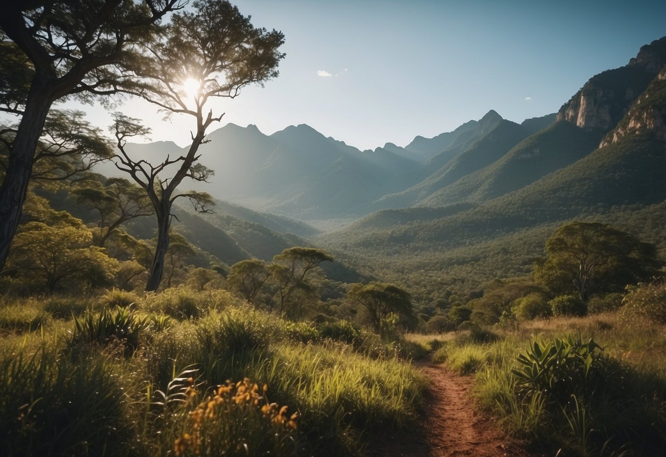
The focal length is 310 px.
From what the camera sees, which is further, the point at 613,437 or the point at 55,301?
the point at 55,301

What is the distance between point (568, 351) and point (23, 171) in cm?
1040

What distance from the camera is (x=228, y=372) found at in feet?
10.4

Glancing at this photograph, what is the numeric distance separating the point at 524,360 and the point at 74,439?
4.54 metres

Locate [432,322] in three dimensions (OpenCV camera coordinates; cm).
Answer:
(1350, 1280, 4175)

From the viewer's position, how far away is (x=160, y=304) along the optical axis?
22.5 feet

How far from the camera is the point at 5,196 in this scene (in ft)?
21.2

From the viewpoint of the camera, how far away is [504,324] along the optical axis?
13.2m

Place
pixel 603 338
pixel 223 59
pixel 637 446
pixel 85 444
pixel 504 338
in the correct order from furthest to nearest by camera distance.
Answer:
pixel 223 59 > pixel 504 338 > pixel 603 338 > pixel 637 446 > pixel 85 444

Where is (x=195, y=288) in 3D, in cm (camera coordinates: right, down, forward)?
(-1263, 548, 2828)

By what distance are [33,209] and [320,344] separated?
1887cm

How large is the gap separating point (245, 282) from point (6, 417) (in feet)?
116

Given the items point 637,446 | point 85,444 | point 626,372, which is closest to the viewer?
point 85,444

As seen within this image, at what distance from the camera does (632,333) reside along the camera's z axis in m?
6.23

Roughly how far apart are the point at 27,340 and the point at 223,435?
3011 millimetres

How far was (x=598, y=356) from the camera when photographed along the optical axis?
3686mm

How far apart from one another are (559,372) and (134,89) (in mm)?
13262

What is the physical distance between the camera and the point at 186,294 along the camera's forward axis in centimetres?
764

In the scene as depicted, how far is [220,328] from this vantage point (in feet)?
13.8

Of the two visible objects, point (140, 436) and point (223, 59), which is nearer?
point (140, 436)

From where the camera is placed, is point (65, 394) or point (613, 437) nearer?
point (65, 394)

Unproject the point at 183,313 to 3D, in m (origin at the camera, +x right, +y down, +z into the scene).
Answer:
(-3.16, 1.80, 6.48)

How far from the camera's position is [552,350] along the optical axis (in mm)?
3889
